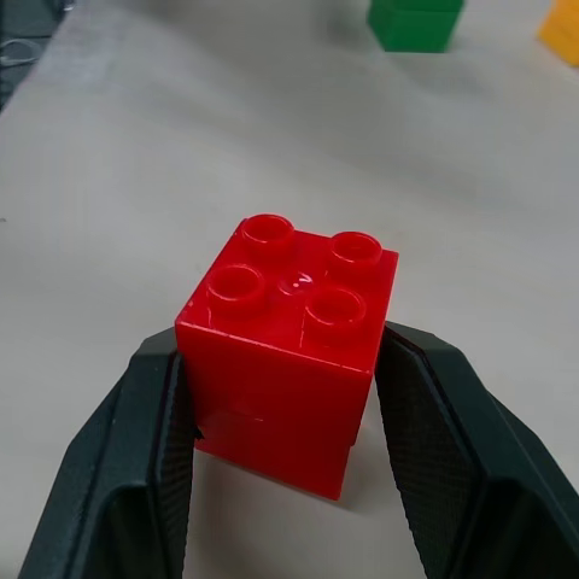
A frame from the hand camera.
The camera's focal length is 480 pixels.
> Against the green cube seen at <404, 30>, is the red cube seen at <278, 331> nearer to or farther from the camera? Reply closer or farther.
closer
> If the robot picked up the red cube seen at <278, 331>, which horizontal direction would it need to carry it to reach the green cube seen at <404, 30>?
right
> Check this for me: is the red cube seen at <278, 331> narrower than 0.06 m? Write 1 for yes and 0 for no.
1
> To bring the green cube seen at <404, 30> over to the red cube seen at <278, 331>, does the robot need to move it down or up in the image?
down
